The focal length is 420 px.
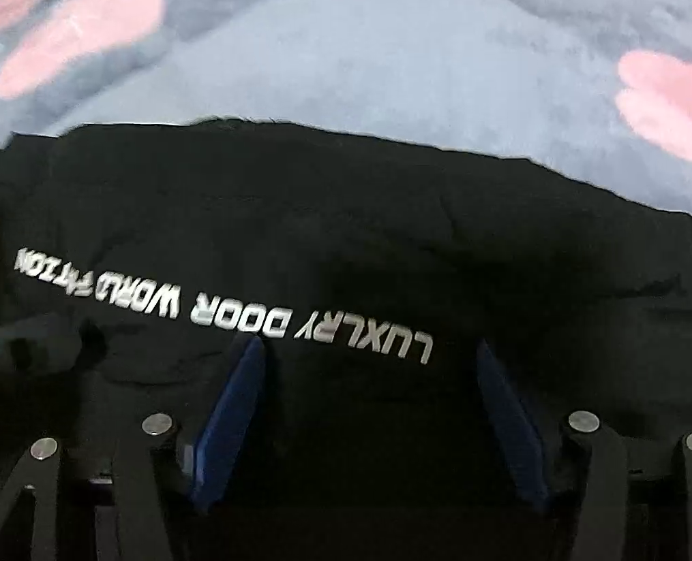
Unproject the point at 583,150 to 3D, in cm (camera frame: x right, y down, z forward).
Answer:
(10.7, -5.7, 16.0)

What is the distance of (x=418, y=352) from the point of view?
0.411 ft

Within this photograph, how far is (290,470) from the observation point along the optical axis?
0.112 metres

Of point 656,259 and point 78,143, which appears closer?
point 656,259

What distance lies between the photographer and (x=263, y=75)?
21.1 centimetres

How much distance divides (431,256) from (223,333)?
0.074m

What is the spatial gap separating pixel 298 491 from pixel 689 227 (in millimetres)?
172

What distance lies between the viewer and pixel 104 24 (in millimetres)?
280

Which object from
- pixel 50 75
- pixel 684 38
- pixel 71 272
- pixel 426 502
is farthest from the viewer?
pixel 50 75

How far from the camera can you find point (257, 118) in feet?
0.649

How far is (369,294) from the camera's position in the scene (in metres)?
0.134

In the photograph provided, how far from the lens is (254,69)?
8.45 inches

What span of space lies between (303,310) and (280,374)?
2.2cm

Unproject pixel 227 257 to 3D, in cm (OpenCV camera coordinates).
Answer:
(-4.2, -0.8, 14.4)

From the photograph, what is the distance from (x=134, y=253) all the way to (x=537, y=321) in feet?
0.489

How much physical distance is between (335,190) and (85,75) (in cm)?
25.1

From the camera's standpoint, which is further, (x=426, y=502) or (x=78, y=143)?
(x=78, y=143)

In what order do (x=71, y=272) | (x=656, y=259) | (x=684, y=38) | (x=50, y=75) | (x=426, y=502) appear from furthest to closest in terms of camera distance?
(x=50, y=75)
(x=684, y=38)
(x=71, y=272)
(x=656, y=259)
(x=426, y=502)

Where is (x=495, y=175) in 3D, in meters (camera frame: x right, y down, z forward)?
(0.057, -0.039, 0.148)

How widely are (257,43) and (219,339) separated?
0.628 ft

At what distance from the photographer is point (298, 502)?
0.351 ft

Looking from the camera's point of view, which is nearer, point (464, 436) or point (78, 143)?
point (464, 436)

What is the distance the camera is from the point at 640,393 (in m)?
0.108
